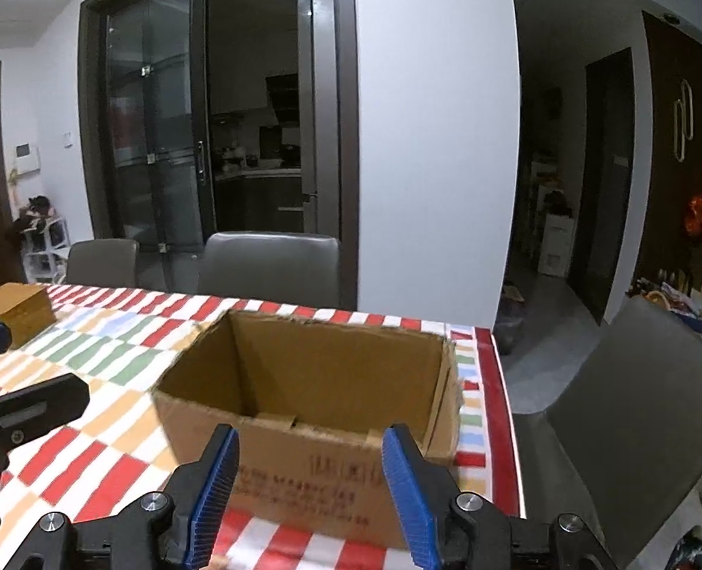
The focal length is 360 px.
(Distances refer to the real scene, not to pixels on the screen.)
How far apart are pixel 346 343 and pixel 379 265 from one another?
1.135 metres

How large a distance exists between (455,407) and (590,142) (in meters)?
3.427

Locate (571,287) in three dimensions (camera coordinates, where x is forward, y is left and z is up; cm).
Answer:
(297.1, -207.5, 4.1)

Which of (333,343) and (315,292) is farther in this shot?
(315,292)

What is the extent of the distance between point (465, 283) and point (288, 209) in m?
2.479

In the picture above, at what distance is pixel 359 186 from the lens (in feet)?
4.483

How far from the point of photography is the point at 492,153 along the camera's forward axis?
3.956 ft

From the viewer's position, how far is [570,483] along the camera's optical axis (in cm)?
57.2

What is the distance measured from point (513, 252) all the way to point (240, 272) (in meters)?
3.528

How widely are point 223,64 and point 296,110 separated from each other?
3.227 feet

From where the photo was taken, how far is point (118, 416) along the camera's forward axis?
1.310ft

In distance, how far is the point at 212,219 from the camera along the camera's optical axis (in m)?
1.665

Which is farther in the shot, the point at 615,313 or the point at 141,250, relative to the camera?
the point at 615,313

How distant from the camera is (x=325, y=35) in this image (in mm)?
1288

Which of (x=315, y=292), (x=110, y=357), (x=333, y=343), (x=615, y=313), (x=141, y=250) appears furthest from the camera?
(x=615, y=313)

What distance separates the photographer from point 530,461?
2.076 feet

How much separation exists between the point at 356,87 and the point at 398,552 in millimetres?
1368

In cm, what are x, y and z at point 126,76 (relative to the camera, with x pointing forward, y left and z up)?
(145.8, 115.4, 119.6)

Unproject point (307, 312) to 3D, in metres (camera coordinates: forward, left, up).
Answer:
(0.702, 0.084, -0.052)

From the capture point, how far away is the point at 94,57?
1386 mm

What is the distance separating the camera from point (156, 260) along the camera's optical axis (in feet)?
6.110

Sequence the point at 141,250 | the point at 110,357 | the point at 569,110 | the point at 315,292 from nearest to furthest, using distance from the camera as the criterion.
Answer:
1. the point at 110,357
2. the point at 315,292
3. the point at 141,250
4. the point at 569,110

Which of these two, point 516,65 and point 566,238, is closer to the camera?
point 516,65
